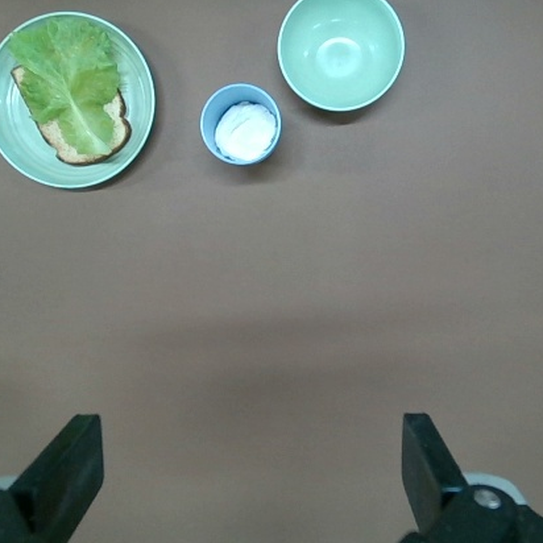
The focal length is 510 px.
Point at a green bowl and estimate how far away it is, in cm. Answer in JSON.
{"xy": [342, 38], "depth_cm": 57.8}
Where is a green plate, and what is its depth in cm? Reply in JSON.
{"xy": [13, 133], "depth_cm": 59.2}
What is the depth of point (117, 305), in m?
0.618
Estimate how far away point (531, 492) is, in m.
0.620
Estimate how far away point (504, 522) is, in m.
0.097
